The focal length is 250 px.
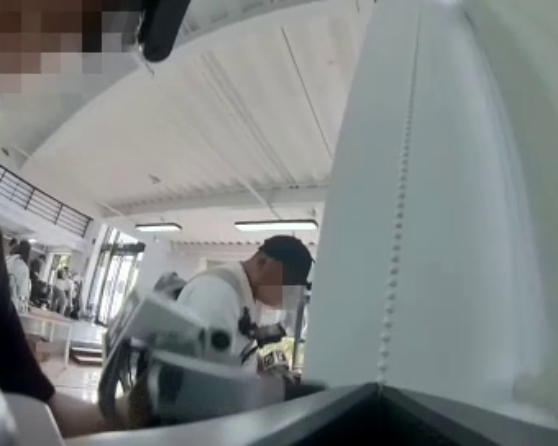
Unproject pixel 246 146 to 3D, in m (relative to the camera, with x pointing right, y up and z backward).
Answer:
(-0.342, 0.768, -2.660)

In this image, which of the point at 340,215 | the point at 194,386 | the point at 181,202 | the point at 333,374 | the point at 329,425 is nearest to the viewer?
the point at 329,425

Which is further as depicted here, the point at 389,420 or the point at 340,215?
the point at 340,215

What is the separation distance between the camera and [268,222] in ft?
11.500

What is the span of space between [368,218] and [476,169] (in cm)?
12.0

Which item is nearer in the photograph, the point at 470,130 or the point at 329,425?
the point at 329,425

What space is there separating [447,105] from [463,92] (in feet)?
0.124

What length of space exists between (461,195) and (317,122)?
2.106 m

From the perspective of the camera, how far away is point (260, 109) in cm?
216.0

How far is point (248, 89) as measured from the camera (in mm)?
2000

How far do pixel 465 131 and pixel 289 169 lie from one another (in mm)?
2671

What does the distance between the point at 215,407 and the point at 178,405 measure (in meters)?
0.029

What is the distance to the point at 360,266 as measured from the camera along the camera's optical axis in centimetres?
19.4

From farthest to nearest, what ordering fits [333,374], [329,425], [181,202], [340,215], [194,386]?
[181,202] > [340,215] > [333,374] > [194,386] > [329,425]

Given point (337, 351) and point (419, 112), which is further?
point (419, 112)

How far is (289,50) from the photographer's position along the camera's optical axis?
159.5cm

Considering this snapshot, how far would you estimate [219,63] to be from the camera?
6.023 feet

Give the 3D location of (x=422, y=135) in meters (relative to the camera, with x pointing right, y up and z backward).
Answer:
(0.141, 0.099, -0.228)

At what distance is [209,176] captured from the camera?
3.343 meters

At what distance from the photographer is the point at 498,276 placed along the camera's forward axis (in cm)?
13.8

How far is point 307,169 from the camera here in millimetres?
2750

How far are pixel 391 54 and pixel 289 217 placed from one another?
3.241 m

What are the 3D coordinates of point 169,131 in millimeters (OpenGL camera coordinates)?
(-1157, 937, -2693)
